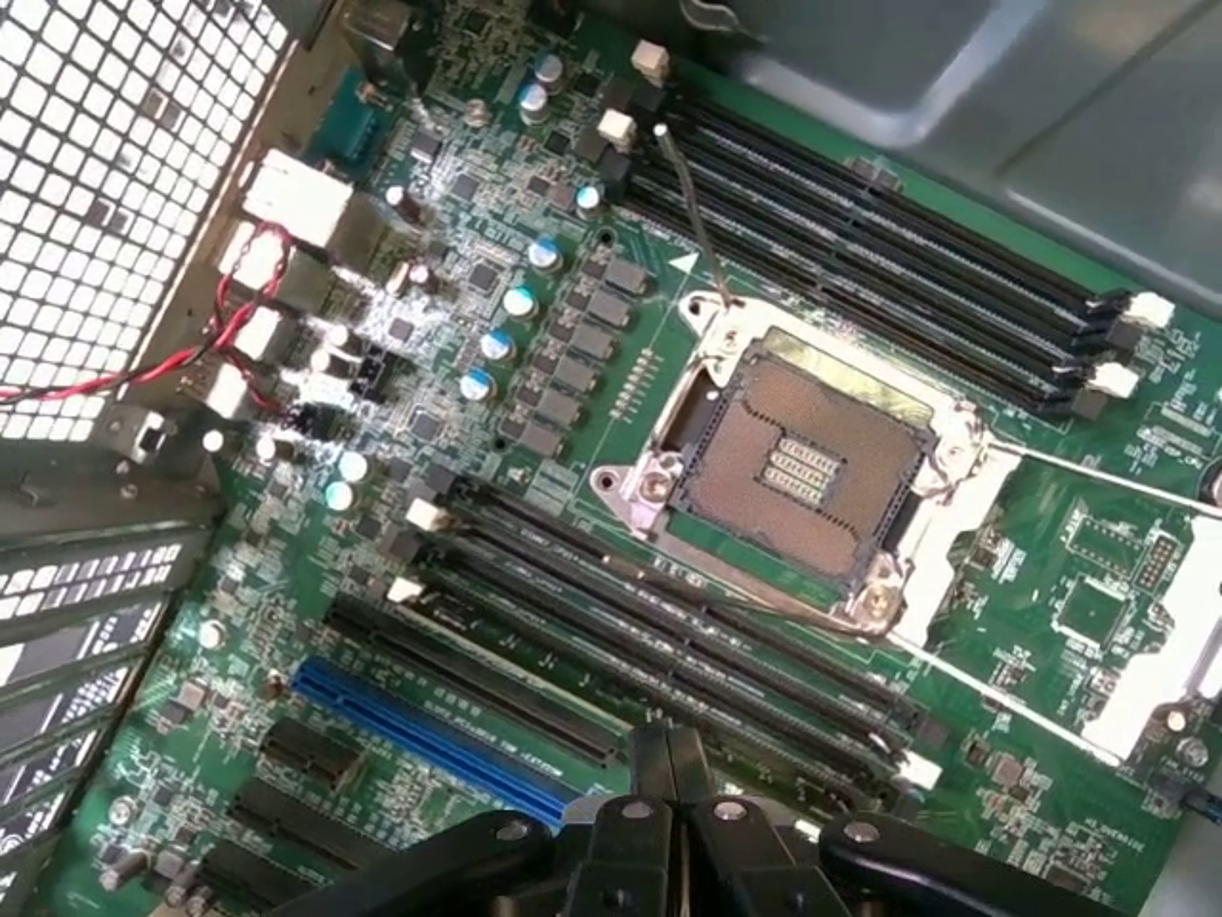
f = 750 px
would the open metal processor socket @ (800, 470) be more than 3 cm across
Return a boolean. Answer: true
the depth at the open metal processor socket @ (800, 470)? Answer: about 8.4 in
